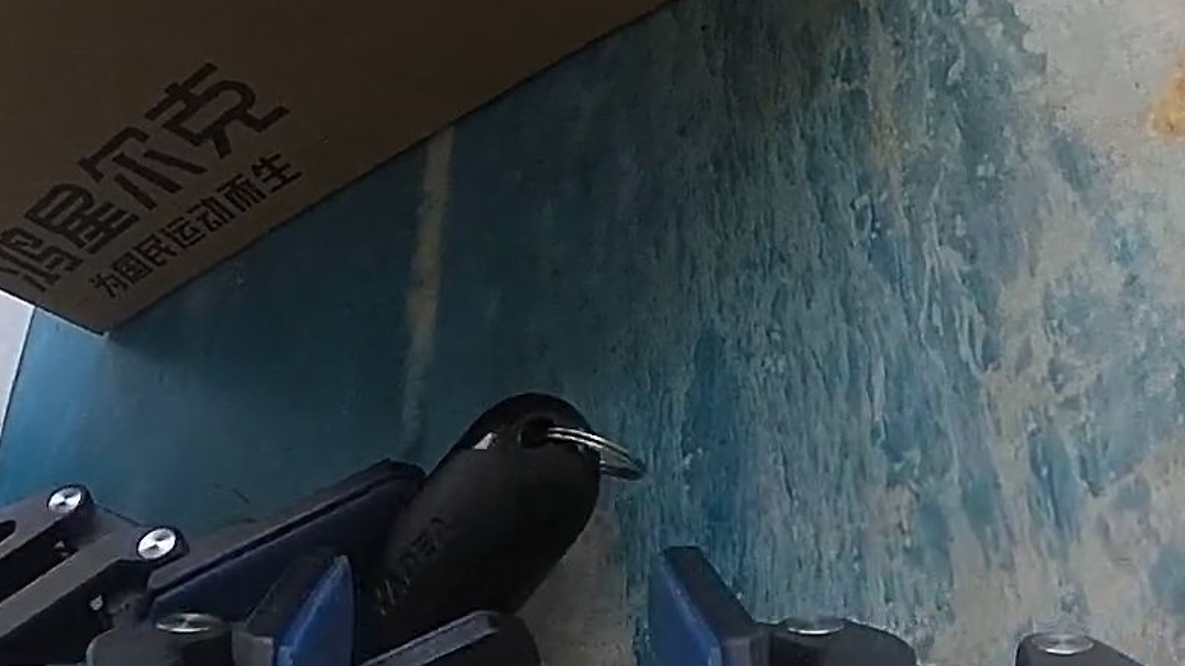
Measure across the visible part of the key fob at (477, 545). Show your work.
True span ≈ 2.7 cm
Opposite edges: (414, 490), (531, 593)
Span in pixels = sqrt((531 - 414)^2 + (593 - 490)^2) = 156 px
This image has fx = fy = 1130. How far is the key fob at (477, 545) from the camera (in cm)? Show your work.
Distance from the camera = focal length * true span / span in pixels = 1130 * 2.7 / 156 = 19.6 cm
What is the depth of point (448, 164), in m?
0.274
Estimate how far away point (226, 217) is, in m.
0.321
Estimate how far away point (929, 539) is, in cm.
14.4
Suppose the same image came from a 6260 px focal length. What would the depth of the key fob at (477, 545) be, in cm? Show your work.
Distance from the camera = focal length * true span / span in pixels = 6260 * 2.7 / 156 = 108.3 cm
